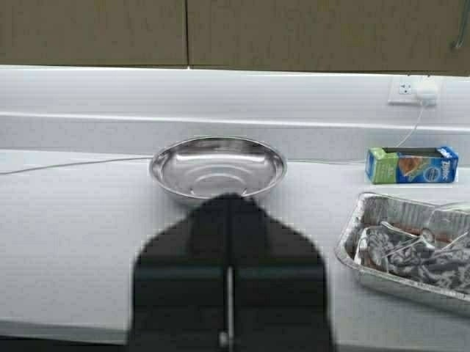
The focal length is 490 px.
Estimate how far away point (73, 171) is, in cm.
105.9
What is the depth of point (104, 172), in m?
1.056
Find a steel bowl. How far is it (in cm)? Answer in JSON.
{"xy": [218, 167], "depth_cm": 104.1}
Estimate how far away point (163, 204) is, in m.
0.941
